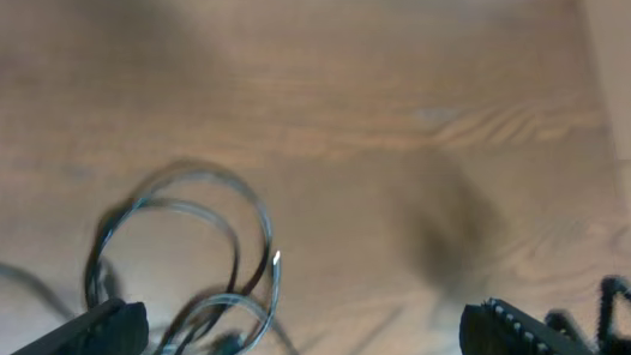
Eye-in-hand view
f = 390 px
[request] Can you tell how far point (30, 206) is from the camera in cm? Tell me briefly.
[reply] I'd say 27.9 centimeters.
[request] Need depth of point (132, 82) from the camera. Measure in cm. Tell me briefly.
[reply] Its depth is about 32.9 centimeters.
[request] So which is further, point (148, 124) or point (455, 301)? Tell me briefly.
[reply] Point (455, 301).
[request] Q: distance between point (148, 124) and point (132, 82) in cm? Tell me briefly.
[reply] ~3.8 centimeters
